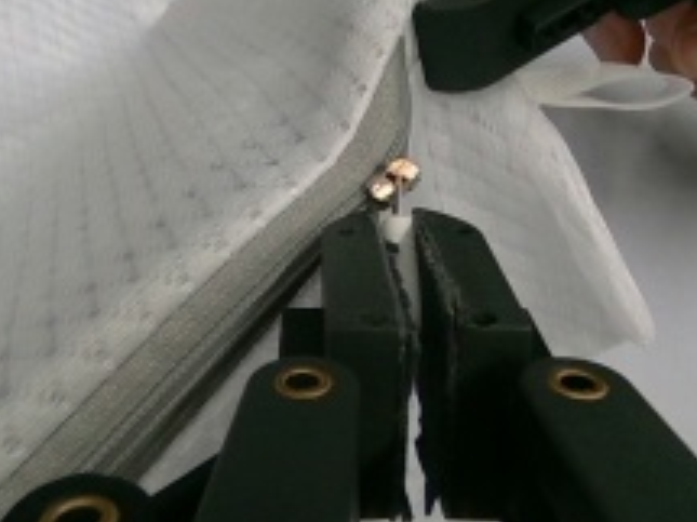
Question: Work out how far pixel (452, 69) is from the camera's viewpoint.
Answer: About 5.7 inches

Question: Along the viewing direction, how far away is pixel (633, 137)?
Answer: About 10.2 inches

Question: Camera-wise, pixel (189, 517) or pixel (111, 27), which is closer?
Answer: Pixel (189, 517)

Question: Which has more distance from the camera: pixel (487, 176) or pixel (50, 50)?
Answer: Pixel (50, 50)

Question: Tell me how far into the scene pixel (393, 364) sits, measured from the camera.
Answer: About 3.0 inches

